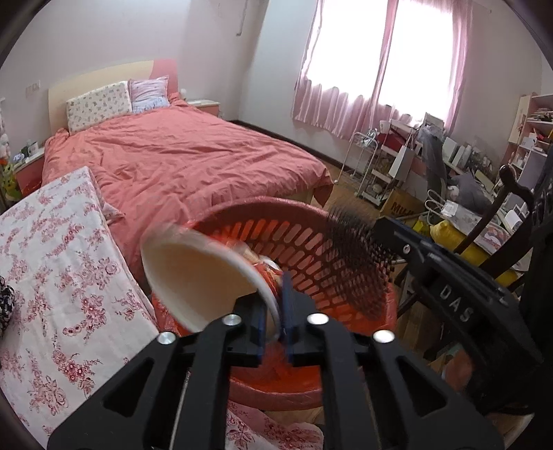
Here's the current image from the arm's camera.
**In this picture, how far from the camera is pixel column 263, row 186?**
Roughly 83.2 centimeters.

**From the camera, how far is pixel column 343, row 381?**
Roughly 4.7 centimeters.

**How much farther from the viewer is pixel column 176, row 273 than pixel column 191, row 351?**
Roughly 6.0 centimeters.

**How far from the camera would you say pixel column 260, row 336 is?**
Roughly 7.2 centimeters.

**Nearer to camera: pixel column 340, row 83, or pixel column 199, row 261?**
Pixel column 199, row 261.

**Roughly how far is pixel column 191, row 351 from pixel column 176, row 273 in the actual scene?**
Roughly 7.0 centimeters.

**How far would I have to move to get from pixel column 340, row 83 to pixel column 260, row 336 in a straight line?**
Roughly 247.6 centimeters.

